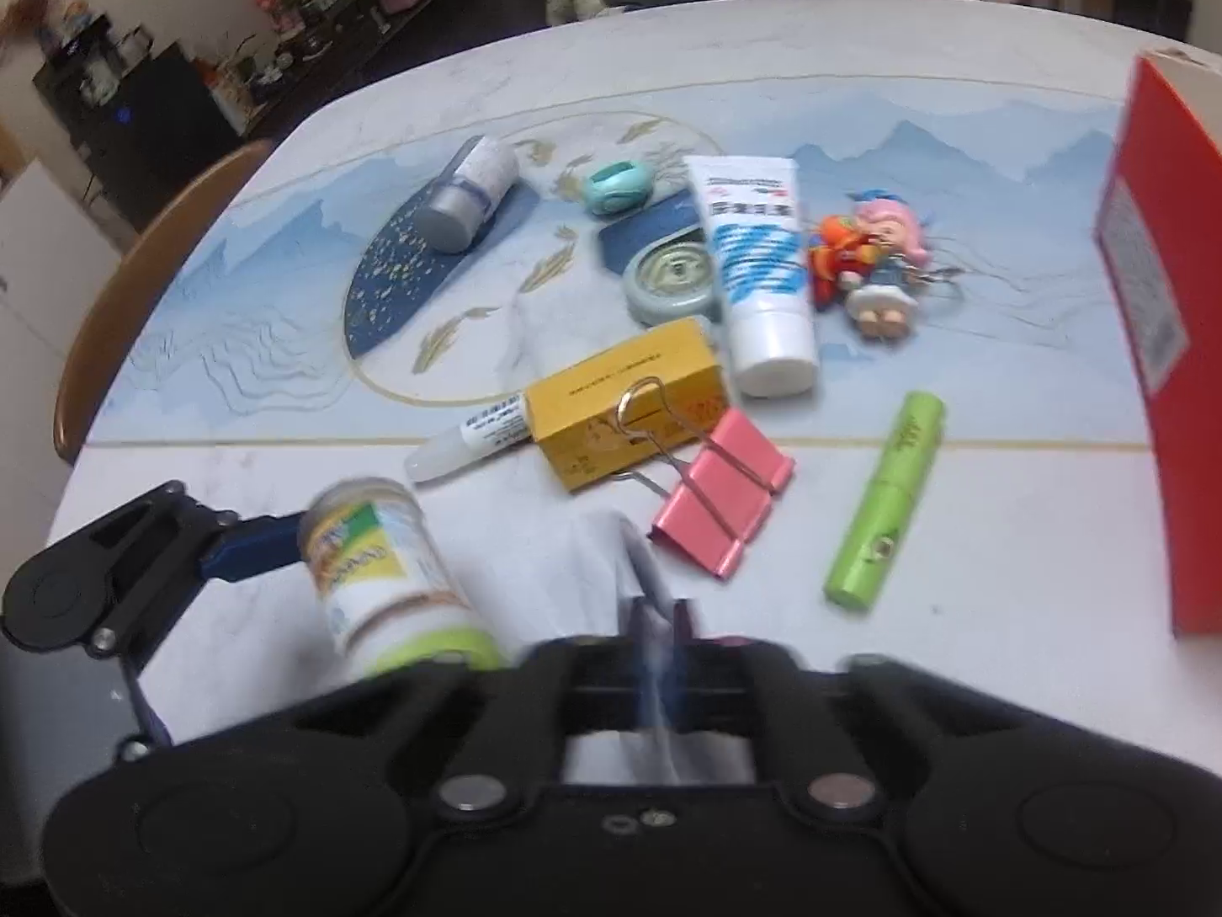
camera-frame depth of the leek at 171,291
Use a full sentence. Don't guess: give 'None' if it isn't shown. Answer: None
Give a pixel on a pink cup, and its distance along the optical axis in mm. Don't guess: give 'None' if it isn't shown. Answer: None
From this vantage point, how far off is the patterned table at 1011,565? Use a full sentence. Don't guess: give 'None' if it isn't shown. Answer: The z-distance from the camera to the patterned table at 1011,565 is 191 mm.
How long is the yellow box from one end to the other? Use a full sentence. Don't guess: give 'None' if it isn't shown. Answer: The true length of the yellow box, not its pixel size, is 70 mm.
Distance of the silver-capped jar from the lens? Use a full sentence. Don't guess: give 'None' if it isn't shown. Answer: The estimated depth of the silver-capped jar from the camera is 316 mm.
